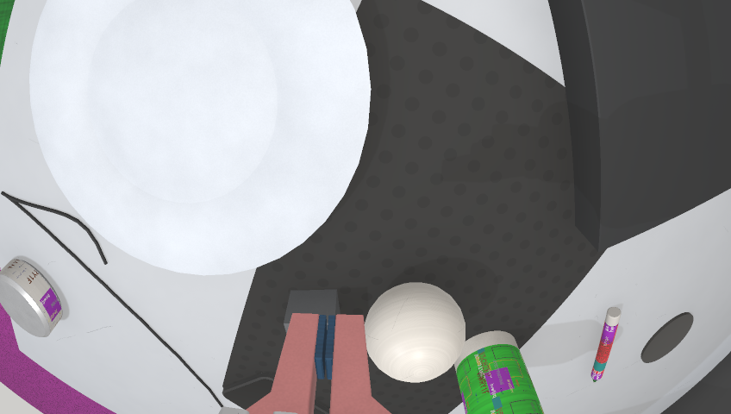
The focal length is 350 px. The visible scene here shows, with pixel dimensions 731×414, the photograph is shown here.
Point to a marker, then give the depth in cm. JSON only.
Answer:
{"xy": [606, 342], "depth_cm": 27.7}

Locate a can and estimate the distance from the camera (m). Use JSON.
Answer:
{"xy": [29, 298], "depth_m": 0.216}

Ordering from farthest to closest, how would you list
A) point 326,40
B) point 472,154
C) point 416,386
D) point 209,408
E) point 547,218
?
point 209,408
point 416,386
point 547,218
point 472,154
point 326,40

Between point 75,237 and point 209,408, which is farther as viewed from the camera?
point 209,408

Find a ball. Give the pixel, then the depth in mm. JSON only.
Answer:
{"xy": [415, 332], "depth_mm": 188}

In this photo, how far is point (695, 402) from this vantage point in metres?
0.404

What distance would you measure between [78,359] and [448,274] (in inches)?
17.60

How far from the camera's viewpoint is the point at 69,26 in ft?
0.448

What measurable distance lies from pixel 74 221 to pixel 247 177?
163 mm

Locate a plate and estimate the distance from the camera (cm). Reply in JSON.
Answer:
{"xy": [201, 122], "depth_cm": 17.9}

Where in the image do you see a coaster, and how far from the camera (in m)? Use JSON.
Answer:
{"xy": [667, 337], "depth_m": 0.305}

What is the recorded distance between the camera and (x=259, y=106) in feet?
0.580

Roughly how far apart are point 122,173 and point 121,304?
14.1cm

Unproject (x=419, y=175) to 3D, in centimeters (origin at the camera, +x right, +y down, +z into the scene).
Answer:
(3.1, -1.8, 20.2)

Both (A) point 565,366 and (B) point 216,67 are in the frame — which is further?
(A) point 565,366

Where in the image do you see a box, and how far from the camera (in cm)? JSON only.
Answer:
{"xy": [645, 109], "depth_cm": 14.6}

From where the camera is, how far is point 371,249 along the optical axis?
8.93 inches

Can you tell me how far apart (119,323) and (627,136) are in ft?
1.393

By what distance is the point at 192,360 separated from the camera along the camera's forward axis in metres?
0.290

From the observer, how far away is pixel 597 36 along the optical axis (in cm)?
13.0

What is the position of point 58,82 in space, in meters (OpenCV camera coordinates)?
(-0.194, -0.078, 0.152)

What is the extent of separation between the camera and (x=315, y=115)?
0.569 feet

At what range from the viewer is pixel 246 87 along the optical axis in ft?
0.562
